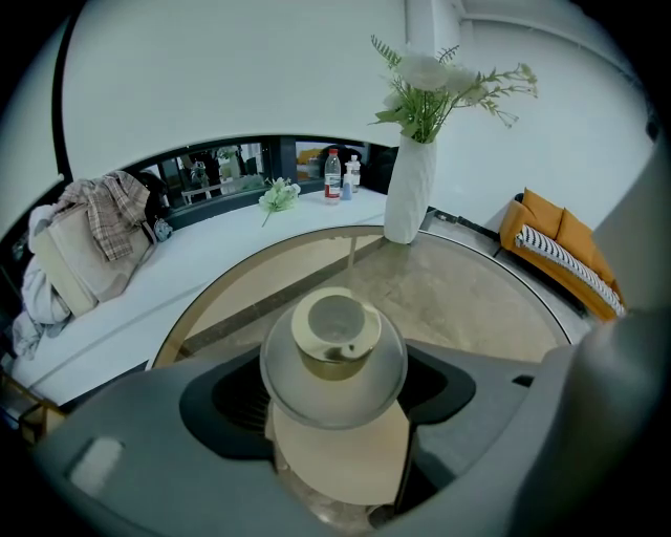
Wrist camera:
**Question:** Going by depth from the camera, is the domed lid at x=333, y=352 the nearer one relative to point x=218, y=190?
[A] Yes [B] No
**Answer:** [A] Yes

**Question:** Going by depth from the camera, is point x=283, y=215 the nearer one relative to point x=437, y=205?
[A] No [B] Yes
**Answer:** [B] Yes

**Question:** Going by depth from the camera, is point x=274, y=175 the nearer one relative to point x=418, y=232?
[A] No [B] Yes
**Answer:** [A] No

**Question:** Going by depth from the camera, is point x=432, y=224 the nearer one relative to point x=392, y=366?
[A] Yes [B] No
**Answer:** [B] No

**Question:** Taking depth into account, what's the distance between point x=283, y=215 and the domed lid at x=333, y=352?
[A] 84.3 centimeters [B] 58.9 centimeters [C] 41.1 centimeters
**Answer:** [B] 58.9 centimeters

